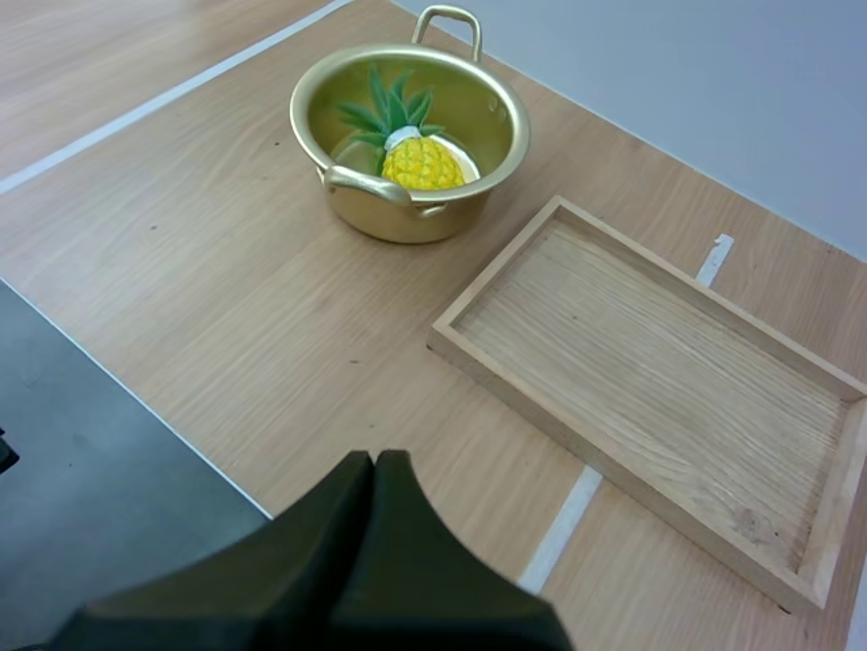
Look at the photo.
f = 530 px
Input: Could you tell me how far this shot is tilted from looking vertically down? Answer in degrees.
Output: 32
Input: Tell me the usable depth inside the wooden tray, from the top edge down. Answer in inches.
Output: 0.6
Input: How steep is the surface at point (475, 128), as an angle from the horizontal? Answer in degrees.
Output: 77
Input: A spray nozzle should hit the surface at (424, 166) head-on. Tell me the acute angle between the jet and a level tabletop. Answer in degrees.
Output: 77
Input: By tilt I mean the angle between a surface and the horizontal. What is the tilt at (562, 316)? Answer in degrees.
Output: 0
